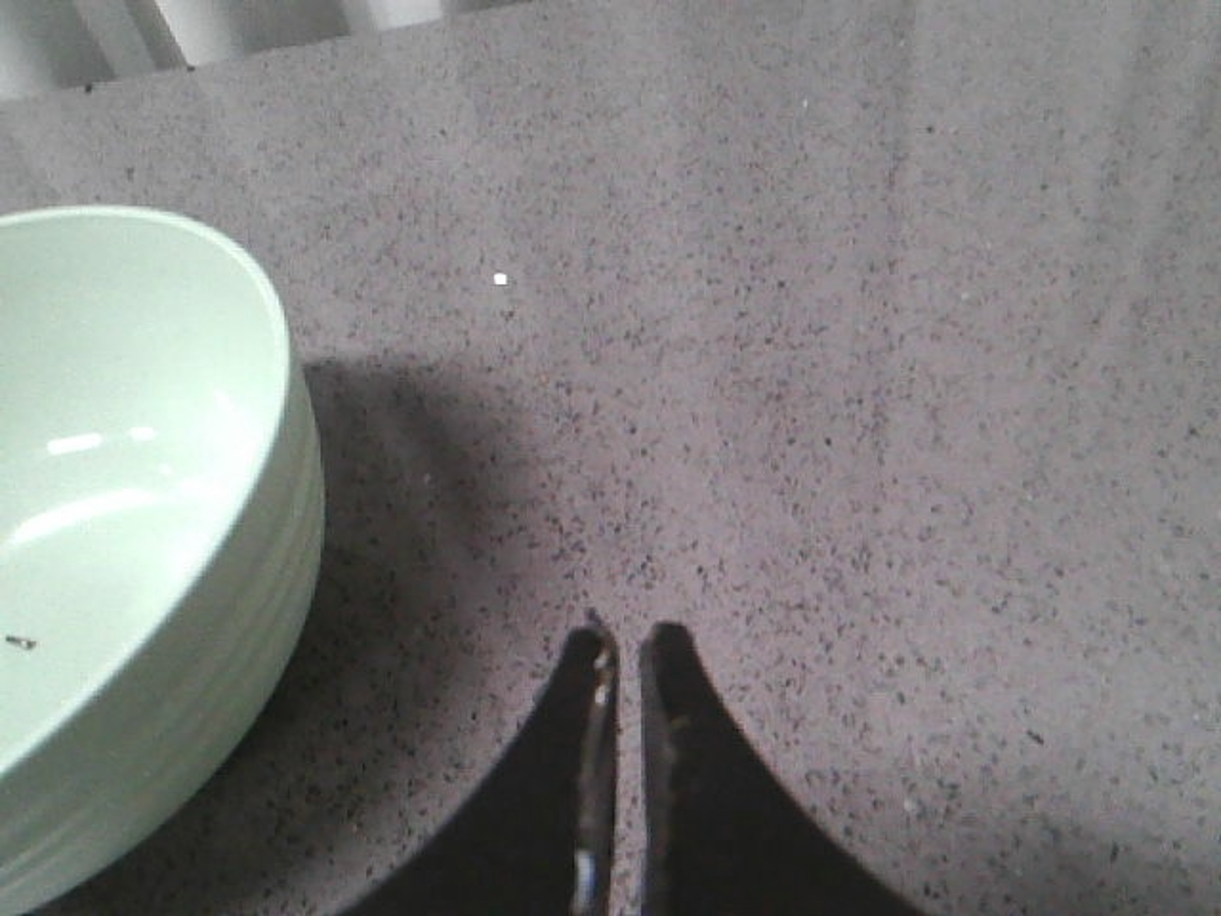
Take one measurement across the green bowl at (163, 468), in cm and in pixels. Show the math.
True size: about 15.6 cm
Opposite edges: (161, 214), (161, 821)
Size in pixels = 821 - 214 = 607 px
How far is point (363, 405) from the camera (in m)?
0.339
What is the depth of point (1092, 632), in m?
0.239
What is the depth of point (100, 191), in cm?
47.2
